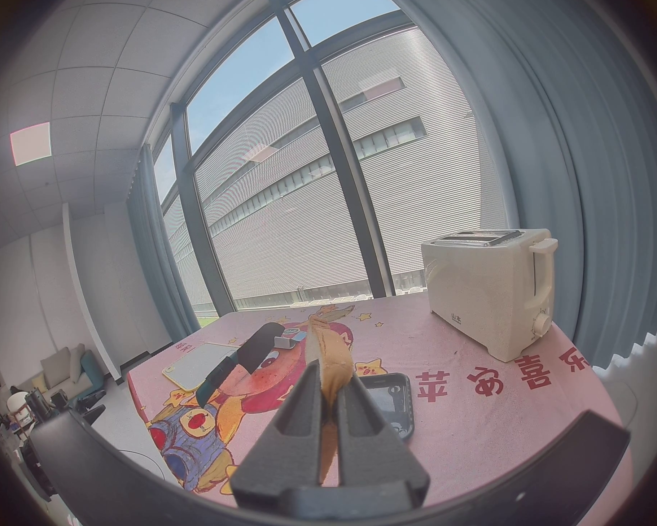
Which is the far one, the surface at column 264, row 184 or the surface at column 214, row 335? the surface at column 264, row 184
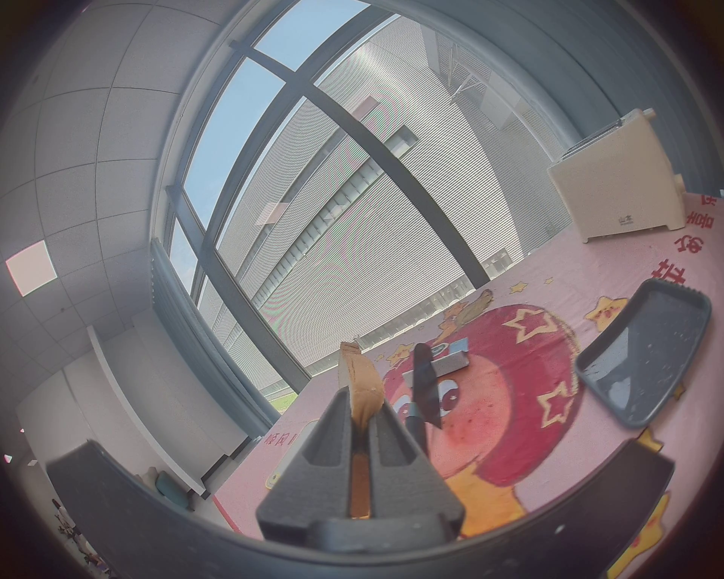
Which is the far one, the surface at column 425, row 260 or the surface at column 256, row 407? the surface at column 256, row 407
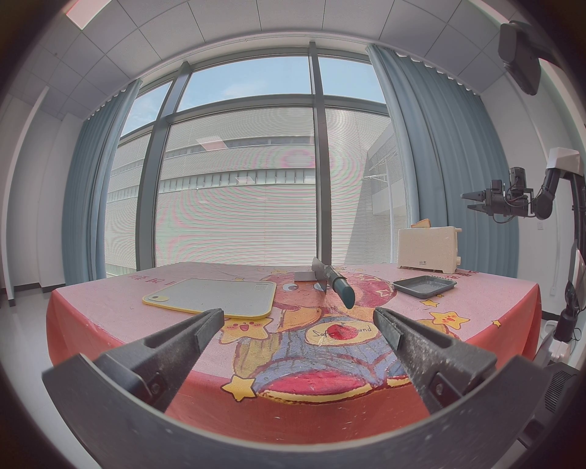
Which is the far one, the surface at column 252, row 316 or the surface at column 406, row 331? the surface at column 252, row 316
